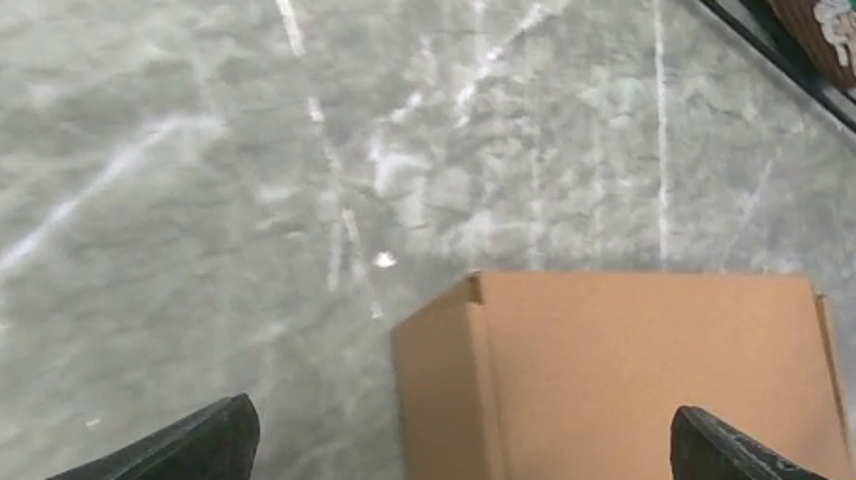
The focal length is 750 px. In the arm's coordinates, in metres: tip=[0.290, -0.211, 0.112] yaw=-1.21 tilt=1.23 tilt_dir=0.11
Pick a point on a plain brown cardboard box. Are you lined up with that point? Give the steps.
Plain brown cardboard box: pixel (543, 382)
Going straight down, the gripper lands at: (290, 458)
Gap right in the picture: about 0.056 m
Gap up in the picture: about 0.022 m
Picture right, in the arm's axes = (cos(yaw), sin(yaw)) = (cos(-1.21), sin(-1.21)) = (0.353, -0.936)
Picture up, in the arm's axes = (-sin(yaw), cos(yaw)) = (0.936, 0.353)
Move = gap right * picture right + gap up * picture up = 0.056 * (0.353, -0.936) + 0.022 * (0.936, 0.353) = (0.040, -0.045) m
Target = tip + move = (0.290, -0.211) + (0.040, -0.045) = (0.330, -0.256) m
Length of the move = sqrt(0.040^2 + (-0.045)^2) = 0.060 m
Lined up (within 0.02 m)? 0.060 >= 0.02, so no
